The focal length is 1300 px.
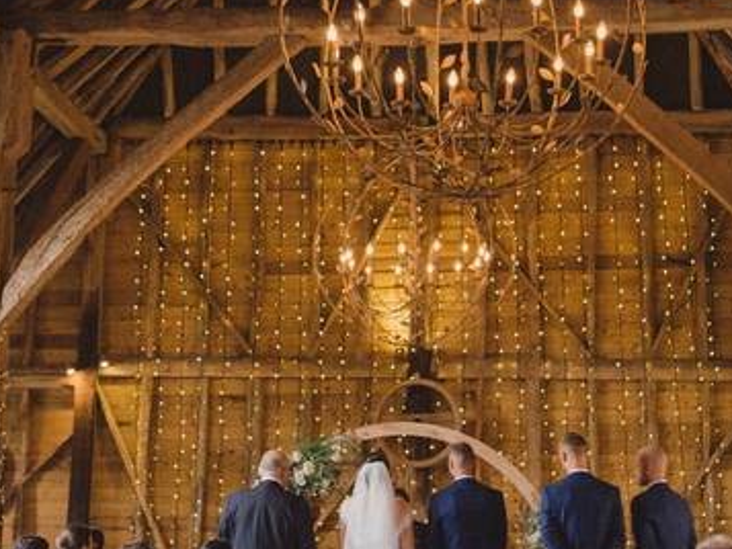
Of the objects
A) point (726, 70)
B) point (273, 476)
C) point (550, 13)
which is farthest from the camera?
point (726, 70)

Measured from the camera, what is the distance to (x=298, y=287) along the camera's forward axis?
13125 mm

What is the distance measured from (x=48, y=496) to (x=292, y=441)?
255cm

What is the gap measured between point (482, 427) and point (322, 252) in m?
2.36

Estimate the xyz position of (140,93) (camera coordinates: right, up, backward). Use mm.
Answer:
(-2302, 1863, -13323)

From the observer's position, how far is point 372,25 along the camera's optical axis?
9.78 m

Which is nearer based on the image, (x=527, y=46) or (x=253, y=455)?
(x=527, y=46)

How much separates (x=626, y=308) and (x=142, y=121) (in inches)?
205

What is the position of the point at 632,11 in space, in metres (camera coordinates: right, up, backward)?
(1.41, 1.39, -6.76)

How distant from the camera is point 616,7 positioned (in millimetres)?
10704

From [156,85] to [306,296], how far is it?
266cm

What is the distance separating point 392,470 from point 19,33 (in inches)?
210

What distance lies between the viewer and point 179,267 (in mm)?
13231

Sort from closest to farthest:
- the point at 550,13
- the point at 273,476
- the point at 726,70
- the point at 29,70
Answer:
the point at 550,13, the point at 273,476, the point at 29,70, the point at 726,70

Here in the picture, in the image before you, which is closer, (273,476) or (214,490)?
(273,476)

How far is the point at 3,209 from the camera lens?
9.95 m

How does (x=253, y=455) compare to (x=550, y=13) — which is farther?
(x=253, y=455)

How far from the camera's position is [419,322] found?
41.9 ft

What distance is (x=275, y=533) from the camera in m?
7.68

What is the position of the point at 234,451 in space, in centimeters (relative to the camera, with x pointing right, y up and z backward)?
(-128, -173, -1291)

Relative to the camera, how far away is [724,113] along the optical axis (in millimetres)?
12517

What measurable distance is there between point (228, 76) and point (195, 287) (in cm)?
338

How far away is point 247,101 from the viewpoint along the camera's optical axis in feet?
43.6
